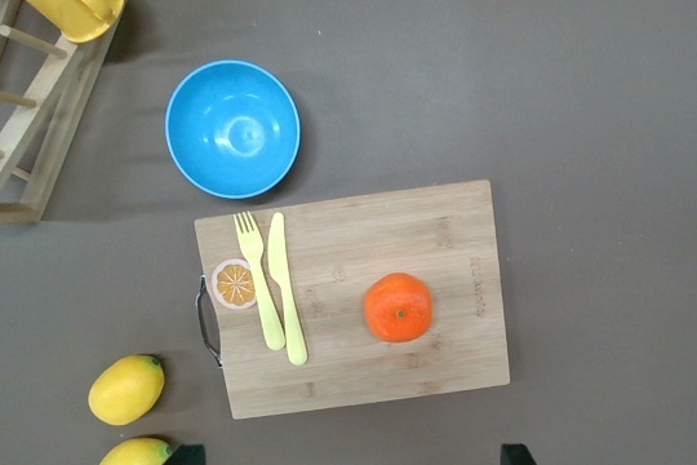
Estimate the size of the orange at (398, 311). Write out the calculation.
True size ≈ 7.2 cm
Opposite edges: (398, 273), (398, 341)
Size in pixels = 341 − 273 = 68 px
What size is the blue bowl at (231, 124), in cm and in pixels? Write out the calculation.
True size ≈ 13.5 cm
Opposite edges: (232, 61), (232, 198)
Size in pixels = 198 − 61 = 137 px
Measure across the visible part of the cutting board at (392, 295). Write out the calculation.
True size ≈ 32.1 cm
Opposite edges: (217, 318), (500, 282)
Size in pixels = √((500 − 217)² + (318 − 282)²) = 285 px
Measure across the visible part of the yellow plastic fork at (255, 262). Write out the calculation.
True size ≈ 15.7 cm
Opposite edges: (243, 212), (277, 349)
Size in pixels = √((277 − 243)² + (349 − 212)²) = 141 px
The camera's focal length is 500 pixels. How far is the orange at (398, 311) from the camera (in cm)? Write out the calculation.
Distance from the camera = focal length × true size / size in pixels = 500 × 7.2 / 68 = 52.9 cm
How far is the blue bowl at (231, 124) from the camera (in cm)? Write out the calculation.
Distance from the camera = focal length × true size / size in pixels = 500 × 13.5 / 137 = 49.3 cm
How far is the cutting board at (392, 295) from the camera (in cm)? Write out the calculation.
Distance from the camera = focal length × true size / size in pixels = 500 × 32.1 / 285 = 56.3 cm
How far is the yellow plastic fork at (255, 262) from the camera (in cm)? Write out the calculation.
Distance from the camera = focal length × true size / size in pixels = 500 × 15.7 / 141 = 55.7 cm
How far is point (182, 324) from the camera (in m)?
0.58
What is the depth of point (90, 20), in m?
0.46
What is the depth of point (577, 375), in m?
0.59
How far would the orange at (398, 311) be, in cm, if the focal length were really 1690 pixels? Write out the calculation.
Distance from the camera = focal length × true size / size in pixels = 1690 × 7.2 / 68 = 178.9 cm
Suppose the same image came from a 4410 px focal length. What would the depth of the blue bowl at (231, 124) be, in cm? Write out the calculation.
Distance from the camera = focal length × true size / size in pixels = 4410 × 13.5 / 137 = 434.6 cm
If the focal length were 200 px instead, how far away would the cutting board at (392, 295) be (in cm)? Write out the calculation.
Distance from the camera = focal length × true size / size in pixels = 200 × 32.1 / 285 = 22.5 cm
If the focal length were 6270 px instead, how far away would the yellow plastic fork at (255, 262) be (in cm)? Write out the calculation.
Distance from the camera = focal length × true size / size in pixels = 6270 × 15.7 / 141 = 698.1 cm
